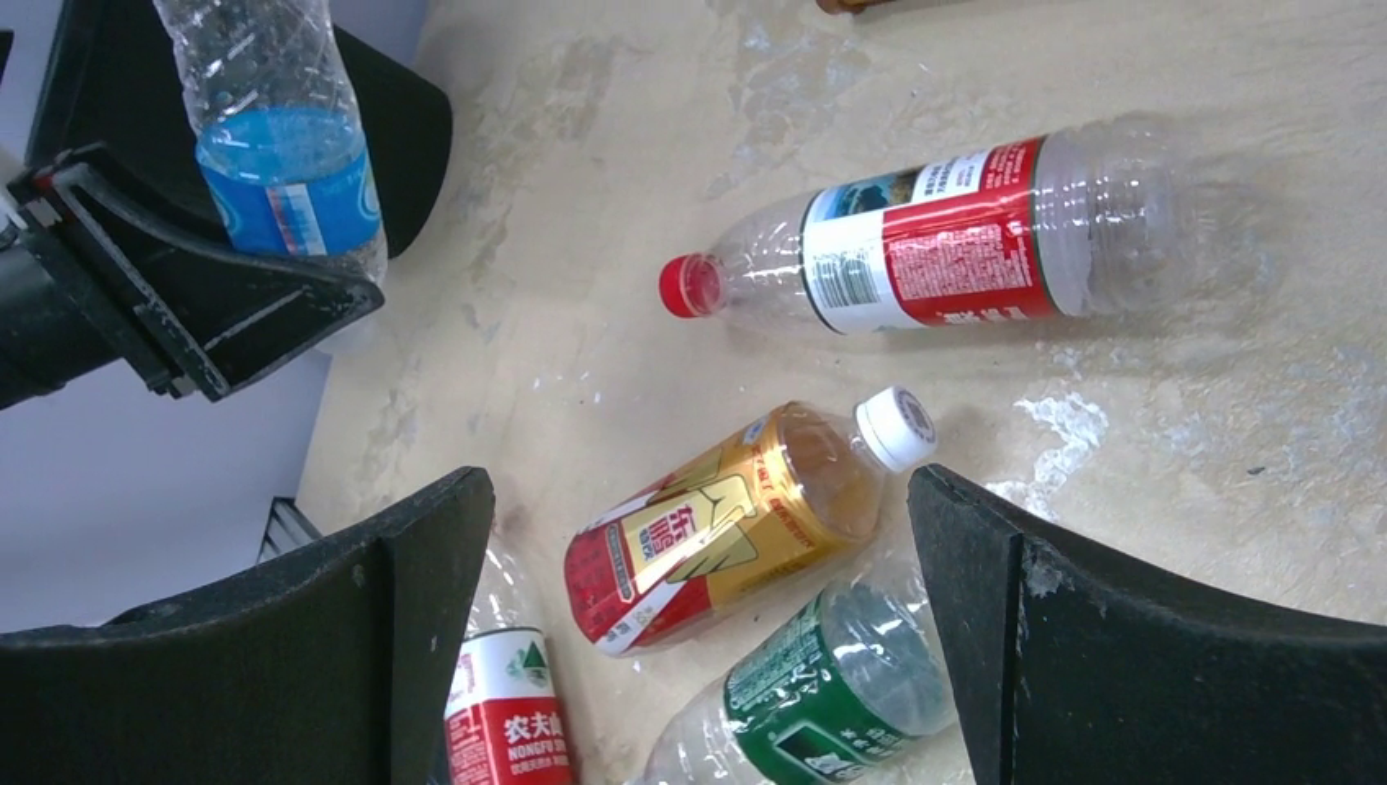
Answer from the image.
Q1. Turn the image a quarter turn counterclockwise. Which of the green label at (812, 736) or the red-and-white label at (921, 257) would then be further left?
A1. the red-and-white label

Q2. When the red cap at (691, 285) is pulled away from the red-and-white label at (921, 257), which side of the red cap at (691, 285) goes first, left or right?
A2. left

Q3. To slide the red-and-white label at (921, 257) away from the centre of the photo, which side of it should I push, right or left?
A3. left

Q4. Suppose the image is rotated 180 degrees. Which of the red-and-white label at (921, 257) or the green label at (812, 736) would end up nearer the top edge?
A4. the green label

